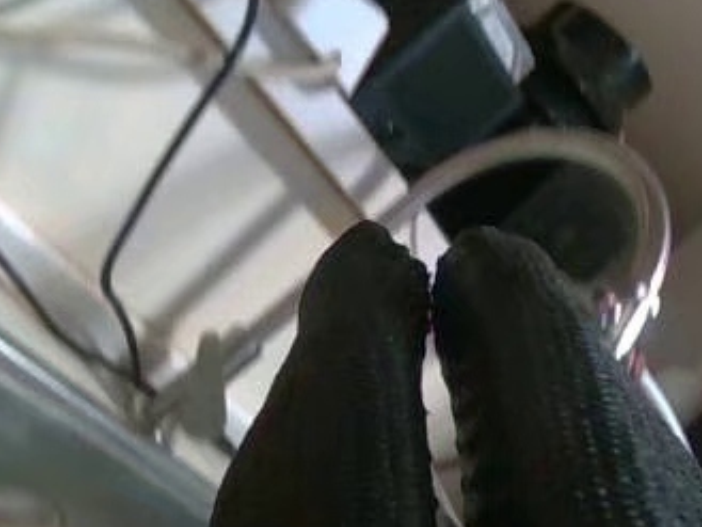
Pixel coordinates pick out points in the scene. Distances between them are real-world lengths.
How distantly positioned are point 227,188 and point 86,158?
3.86 inches

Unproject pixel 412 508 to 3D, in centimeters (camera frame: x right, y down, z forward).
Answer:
(0.4, 1.7, 6.3)

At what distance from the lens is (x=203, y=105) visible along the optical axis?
454 mm

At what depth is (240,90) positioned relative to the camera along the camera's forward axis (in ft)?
1.832

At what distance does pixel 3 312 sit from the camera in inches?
19.94

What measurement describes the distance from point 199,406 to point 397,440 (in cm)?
48.6

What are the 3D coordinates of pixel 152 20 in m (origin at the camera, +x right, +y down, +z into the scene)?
(-0.121, -0.149, 0.515)

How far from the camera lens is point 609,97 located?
2.740ft

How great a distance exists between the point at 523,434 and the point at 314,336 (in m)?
0.022

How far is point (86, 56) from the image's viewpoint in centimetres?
50.7

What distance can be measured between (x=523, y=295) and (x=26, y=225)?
1.675ft

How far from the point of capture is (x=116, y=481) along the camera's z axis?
523 millimetres

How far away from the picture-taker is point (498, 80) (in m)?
0.738

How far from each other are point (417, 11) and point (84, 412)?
1.364ft

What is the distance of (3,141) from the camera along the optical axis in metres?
0.510

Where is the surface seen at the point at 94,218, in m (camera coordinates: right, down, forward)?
(-0.167, -0.030, 0.558)

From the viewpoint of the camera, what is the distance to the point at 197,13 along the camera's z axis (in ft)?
1.663
